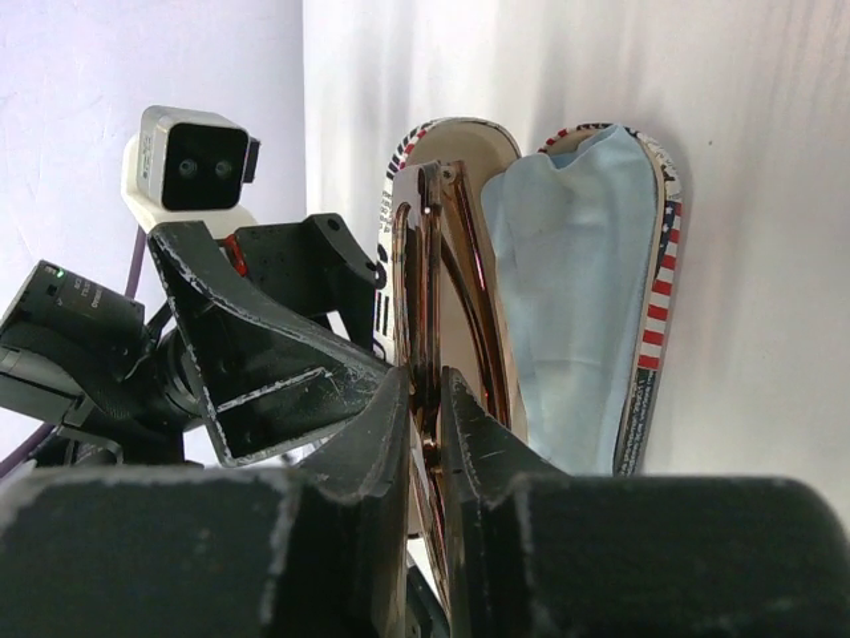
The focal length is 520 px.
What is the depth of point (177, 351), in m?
0.26
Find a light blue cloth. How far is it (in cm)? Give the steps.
Location: (571, 218)
Edge pixels: (561, 155), (616, 437)
Apparent size = √((616 − 561)² + (437 − 155)²) = 287 px
Real size ≈ 10.3 cm
Distance from the camera = focal length × real size ÷ apparent size = 520 × 10.3 ÷ 287 = 18.7 cm
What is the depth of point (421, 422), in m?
0.14
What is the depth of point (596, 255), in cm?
18.5
